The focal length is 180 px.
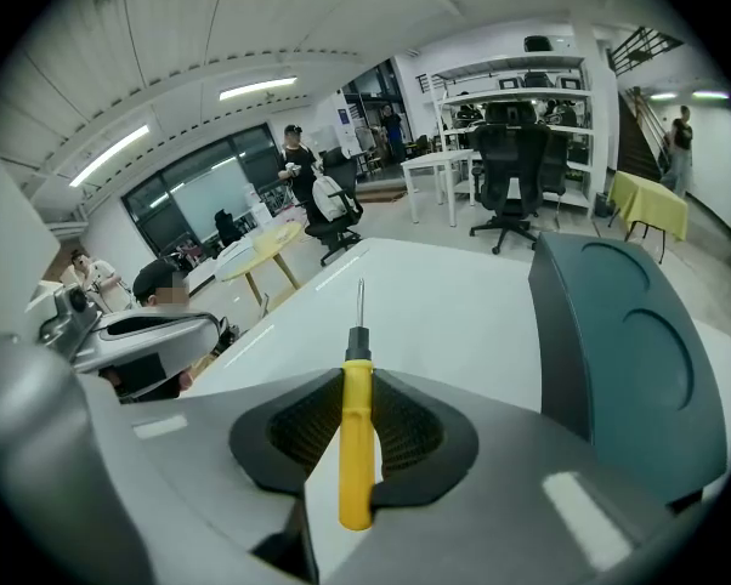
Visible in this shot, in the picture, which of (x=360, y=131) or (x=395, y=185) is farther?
(x=360, y=131)

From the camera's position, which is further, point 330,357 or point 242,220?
point 242,220

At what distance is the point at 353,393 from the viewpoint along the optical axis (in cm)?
9.9

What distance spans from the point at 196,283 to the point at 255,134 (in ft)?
12.028

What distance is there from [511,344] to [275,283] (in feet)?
7.867

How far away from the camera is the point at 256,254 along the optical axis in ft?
2.806

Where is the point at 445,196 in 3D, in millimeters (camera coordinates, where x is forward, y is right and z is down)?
(2613, 1291, -1541)

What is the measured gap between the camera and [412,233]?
2.074 metres

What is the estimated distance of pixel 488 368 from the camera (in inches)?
6.06

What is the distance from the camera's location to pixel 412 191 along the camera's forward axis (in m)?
1.983

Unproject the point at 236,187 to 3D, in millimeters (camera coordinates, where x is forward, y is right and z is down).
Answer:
(3287, -2955, -2384)

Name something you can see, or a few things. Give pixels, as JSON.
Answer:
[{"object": "screwdriver", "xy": [353, 454]}]

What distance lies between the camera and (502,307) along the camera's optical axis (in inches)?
7.61

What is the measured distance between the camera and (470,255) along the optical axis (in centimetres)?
27.7

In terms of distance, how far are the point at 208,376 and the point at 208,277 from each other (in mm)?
4173

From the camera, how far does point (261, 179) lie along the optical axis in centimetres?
355.5

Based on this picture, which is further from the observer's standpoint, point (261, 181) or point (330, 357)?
point (261, 181)

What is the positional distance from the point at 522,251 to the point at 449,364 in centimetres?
175.7
